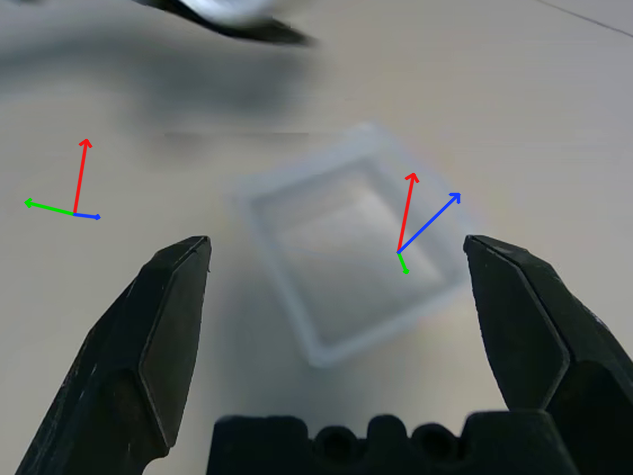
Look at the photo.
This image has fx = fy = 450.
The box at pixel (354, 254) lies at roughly 26.1 cm from the camera.
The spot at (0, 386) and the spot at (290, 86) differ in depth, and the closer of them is the spot at (0, 386).
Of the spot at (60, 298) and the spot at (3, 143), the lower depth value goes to the spot at (60, 298).
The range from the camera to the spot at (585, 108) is 35.0 cm.
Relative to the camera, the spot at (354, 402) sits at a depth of 20.9 cm.
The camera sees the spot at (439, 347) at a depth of 22.5 cm.
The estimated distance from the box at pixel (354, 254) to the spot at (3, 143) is 30.1 cm.
